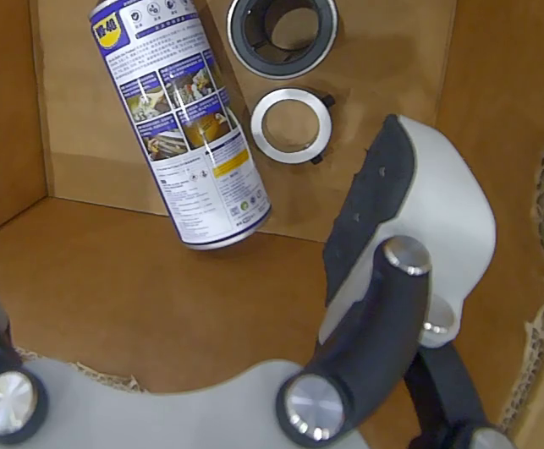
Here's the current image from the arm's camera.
Looking at this photo, is point (517, 389) farther from the camera than the blue spray can located at (176, 95)? (Y/N)
N
Estimate the true distance between the blue spray can located at (176, 95) and the black bearing sleeve located at (279, 24).
8.5 centimetres
What is the distance between the camera and the black bearing sleeve located at (279, 24)?
24.1 centimetres
Calculate the distance from point (517, 389) to point (263, 61).
15.9 centimetres
Estimate the distance from the camera to point (243, 356).
21.5 centimetres
